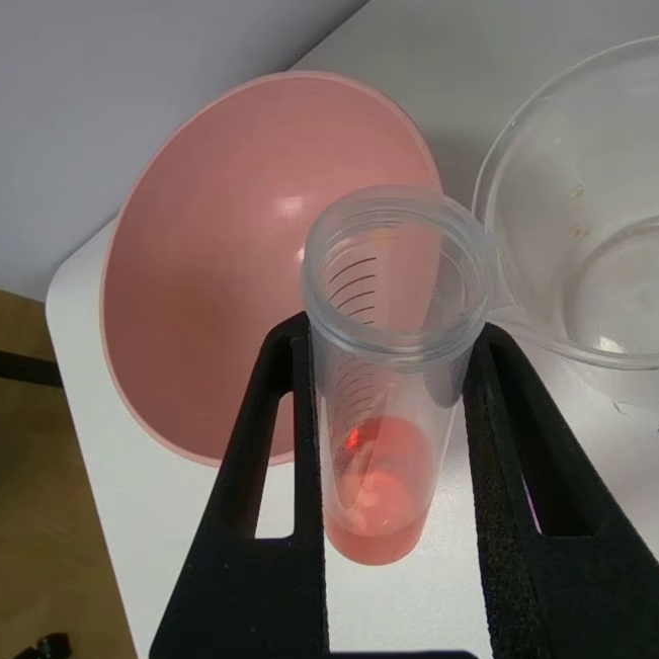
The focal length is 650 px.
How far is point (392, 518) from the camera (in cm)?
14.6
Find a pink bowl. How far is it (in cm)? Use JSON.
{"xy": [304, 138], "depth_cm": 27.1}
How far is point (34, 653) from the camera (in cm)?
129.4
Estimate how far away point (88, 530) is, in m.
1.36
